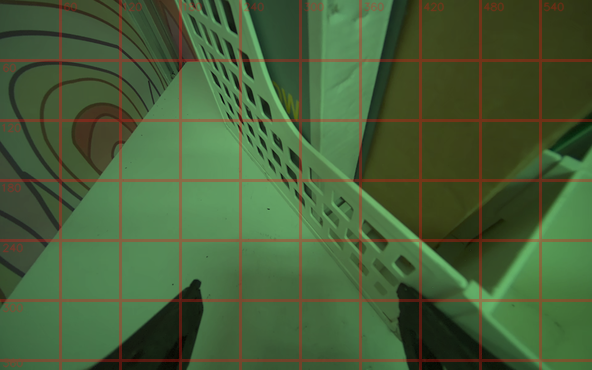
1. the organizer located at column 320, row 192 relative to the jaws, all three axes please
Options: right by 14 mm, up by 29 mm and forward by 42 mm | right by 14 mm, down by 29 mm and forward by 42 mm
right by 14 mm, up by 29 mm and forward by 42 mm
